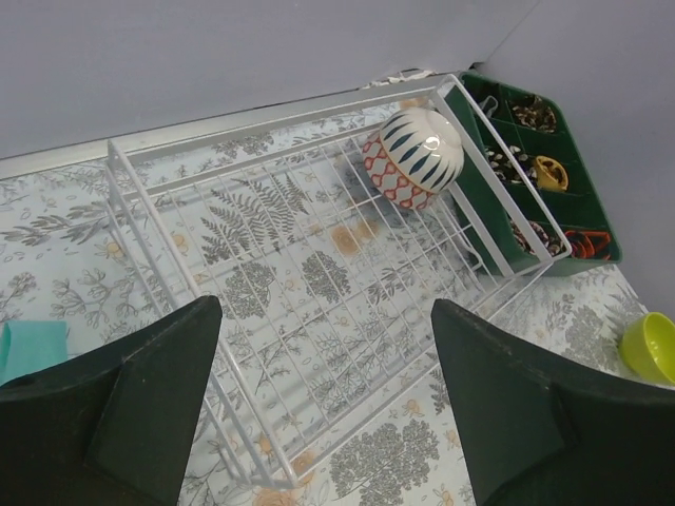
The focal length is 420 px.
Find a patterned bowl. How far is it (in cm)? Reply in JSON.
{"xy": [413, 157], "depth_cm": 45.5}
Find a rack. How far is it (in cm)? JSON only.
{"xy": [327, 276], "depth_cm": 46.9}
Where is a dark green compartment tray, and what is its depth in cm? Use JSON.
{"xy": [577, 208], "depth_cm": 65.3}
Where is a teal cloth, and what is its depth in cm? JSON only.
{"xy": [32, 345], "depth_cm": 29.9}
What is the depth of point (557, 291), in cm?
64.4
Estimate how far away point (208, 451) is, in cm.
34.8
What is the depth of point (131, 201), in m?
0.403
